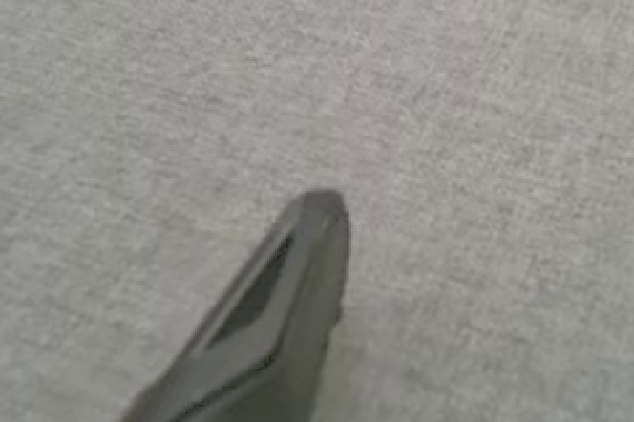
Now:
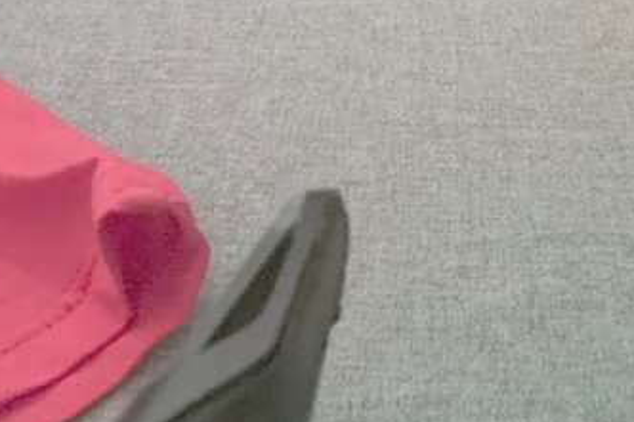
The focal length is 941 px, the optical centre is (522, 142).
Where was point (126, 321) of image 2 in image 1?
out of view
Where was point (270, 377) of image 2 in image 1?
on the gripper
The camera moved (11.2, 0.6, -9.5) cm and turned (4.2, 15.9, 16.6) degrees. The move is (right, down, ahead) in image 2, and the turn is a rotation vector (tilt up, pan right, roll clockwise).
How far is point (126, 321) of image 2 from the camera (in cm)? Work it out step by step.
Match in image 1: out of view, so can't triangulate
Depth by eye ≈ 18.0 cm
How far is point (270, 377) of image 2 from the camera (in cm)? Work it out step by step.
Match in image 1: it moves with the camera, so can't triangulate
Depth by eye ≈ 8.2 cm
